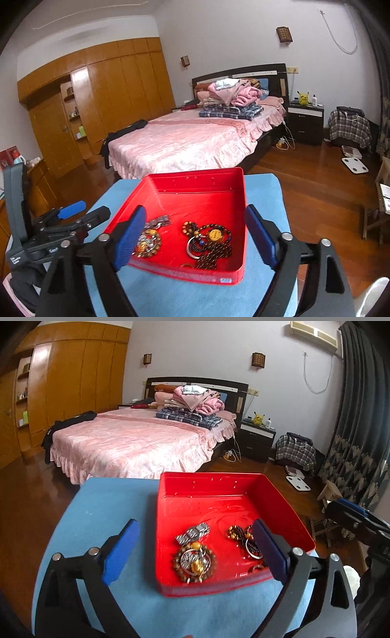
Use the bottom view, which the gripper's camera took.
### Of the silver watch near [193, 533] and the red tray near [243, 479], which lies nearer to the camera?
I'd say the silver watch.

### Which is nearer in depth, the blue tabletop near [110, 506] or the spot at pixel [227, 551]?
The spot at pixel [227, 551] is nearer.

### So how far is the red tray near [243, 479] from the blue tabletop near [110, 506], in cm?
About 31.5cm, straight-line.

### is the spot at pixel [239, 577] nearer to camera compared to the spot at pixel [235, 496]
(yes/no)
Yes.

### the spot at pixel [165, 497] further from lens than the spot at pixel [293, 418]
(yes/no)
No.

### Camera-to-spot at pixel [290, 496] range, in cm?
It's about 133.5cm away.

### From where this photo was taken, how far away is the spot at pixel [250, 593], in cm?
Looks like 17.0cm.

